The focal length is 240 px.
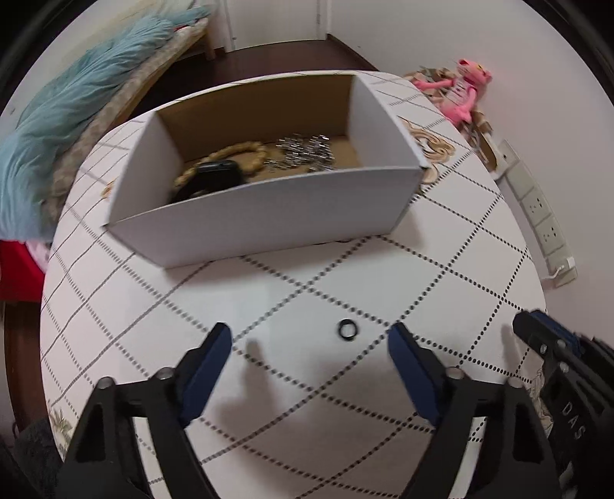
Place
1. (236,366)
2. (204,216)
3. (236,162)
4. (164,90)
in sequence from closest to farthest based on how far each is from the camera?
(204,216), (236,366), (236,162), (164,90)

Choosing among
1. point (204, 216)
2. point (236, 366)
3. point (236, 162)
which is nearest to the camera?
point (204, 216)

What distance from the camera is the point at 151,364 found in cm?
12.9

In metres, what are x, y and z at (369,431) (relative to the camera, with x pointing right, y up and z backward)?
(0.038, -0.106, -0.115)

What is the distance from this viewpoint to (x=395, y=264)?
15.7 centimetres

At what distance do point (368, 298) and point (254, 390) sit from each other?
0.093 meters

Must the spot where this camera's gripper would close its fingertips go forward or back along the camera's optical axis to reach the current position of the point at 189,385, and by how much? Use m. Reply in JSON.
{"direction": "back", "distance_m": 0.066}

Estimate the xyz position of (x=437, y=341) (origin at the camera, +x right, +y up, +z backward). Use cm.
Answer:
(8.7, -5.5, -13.5)

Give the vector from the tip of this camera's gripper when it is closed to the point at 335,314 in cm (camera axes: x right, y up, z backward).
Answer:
(1.7, 0.1, -1.4)

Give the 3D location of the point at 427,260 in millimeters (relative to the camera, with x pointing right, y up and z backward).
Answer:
(87, 0, -158)

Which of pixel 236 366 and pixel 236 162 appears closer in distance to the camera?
pixel 236 366

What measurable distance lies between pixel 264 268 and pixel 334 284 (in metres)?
0.048

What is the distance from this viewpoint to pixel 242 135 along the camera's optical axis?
0.187 meters

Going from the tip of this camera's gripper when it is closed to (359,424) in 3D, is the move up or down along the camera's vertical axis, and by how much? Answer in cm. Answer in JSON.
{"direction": "down", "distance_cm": 6.6}

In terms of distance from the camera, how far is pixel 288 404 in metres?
0.123

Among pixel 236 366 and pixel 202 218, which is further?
pixel 236 366

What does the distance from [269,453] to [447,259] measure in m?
0.184

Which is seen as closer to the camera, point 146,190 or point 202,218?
point 202,218

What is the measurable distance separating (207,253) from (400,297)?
0.131 m

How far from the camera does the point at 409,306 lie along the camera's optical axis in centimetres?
14.5

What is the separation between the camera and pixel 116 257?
0.162 metres

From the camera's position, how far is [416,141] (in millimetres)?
209

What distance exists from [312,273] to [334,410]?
3.53 inches

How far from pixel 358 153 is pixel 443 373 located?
0.592 feet

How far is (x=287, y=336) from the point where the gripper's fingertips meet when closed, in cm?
2.0

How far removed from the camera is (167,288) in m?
0.152

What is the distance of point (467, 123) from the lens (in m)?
0.532
